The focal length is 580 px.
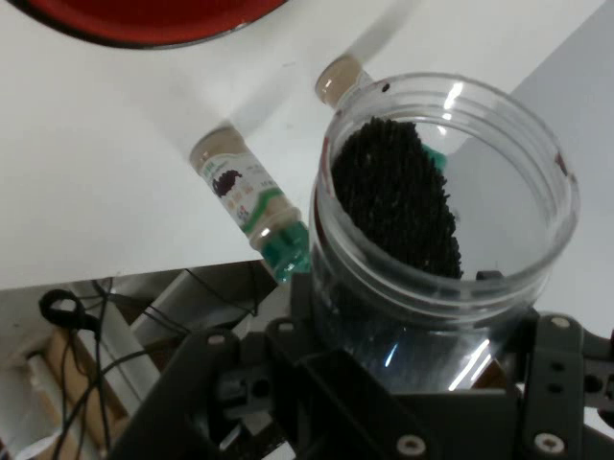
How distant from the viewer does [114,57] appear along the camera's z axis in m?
0.267

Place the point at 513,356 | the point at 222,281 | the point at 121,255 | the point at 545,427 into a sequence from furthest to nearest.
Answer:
the point at 222,281 → the point at 121,255 → the point at 513,356 → the point at 545,427

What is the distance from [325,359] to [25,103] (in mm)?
203

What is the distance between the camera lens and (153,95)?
0.303 metres

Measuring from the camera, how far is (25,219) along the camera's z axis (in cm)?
31.4

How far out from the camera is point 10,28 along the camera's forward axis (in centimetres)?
22.3

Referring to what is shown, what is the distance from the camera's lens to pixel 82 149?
0.300 meters

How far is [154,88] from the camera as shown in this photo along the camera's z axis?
30.0cm

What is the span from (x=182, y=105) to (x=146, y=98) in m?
0.027

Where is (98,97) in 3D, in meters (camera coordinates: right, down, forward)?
(-0.100, -0.063, 0.279)

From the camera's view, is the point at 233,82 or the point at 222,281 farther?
the point at 222,281

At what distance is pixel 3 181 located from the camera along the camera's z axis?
0.282 m

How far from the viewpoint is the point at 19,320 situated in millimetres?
1194

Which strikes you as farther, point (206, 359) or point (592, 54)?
point (592, 54)

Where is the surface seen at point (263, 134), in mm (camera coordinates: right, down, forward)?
(-31, -67, 407)

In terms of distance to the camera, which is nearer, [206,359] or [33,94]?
[206,359]

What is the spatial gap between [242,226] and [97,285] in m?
0.436

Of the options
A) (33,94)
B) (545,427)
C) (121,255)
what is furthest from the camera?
(121,255)

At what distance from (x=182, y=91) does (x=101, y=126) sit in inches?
1.87

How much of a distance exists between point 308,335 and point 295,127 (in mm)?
309

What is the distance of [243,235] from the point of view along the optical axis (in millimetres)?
527

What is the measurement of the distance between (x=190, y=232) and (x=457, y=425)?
365 mm

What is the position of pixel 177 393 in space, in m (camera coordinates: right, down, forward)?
(-0.026, 0.033, 0.116)
